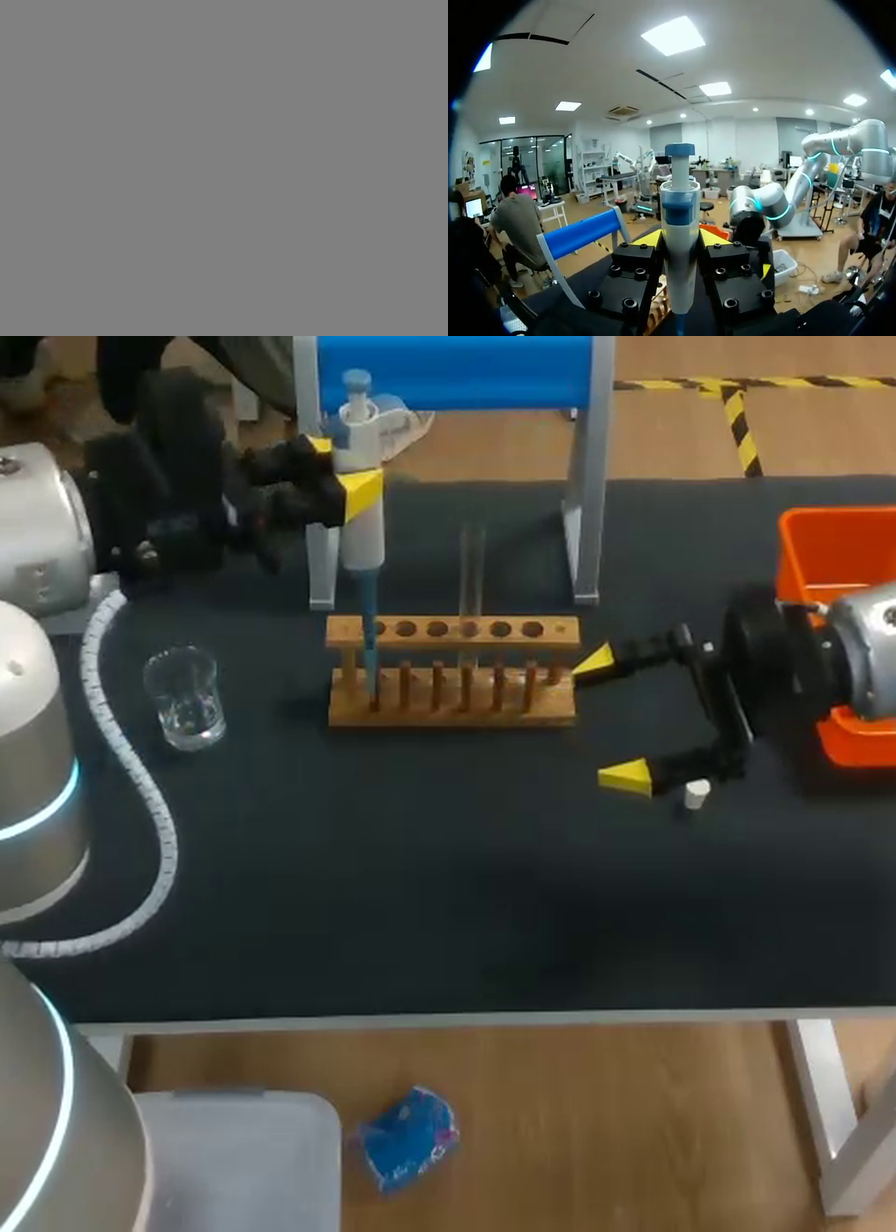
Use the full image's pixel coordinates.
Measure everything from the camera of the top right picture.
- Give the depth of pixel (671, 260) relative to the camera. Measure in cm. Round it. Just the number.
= 9
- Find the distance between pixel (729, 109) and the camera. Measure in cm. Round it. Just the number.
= 392
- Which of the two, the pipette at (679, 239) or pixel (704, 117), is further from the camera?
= pixel (704, 117)
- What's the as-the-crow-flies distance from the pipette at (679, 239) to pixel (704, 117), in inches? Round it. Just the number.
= 214
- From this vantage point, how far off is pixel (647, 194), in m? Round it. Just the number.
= 3.08
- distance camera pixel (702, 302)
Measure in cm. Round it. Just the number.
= 33
